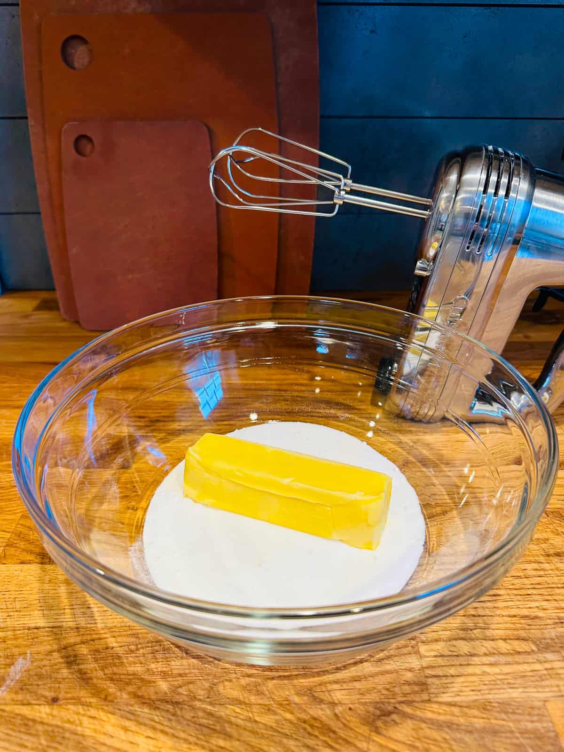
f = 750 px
width of the stick of butter: 3.8 cm
length (the stick of butter): 10.8 cm
the stick of butter observed depth: 38.6 cm
